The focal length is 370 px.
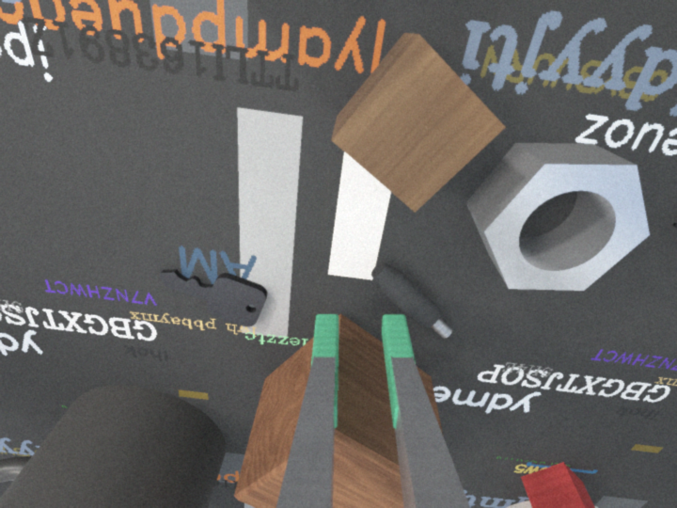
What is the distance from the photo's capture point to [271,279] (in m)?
0.14

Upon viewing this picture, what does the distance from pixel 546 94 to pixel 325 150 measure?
0.209 feet

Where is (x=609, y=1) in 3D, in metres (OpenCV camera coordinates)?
(0.067, -0.062, 0.091)

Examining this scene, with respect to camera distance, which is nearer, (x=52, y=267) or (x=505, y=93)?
(x=505, y=93)

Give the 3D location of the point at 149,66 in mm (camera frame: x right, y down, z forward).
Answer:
(-53, -52, 104)

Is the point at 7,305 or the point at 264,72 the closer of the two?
the point at 264,72

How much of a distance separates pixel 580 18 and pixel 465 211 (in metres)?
0.06

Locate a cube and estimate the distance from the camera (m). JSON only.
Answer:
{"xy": [354, 433], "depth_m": 0.107}

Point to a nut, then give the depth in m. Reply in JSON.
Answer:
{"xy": [582, 230], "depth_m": 0.113}

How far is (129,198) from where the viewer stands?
0.12 meters

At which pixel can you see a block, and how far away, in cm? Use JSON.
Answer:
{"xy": [414, 122], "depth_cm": 8.2}

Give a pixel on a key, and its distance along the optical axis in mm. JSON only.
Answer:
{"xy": [222, 295], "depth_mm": 141}

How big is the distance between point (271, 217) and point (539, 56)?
3.55 inches

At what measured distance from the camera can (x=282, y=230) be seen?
129 mm

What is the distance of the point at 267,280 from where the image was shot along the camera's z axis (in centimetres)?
14.0

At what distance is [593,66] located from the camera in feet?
0.32

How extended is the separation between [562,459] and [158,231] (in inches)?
8.64

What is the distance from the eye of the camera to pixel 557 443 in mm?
184

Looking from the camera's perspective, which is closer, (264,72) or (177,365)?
(264,72)

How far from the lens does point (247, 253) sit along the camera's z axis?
0.13 metres

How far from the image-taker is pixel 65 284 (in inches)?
5.73
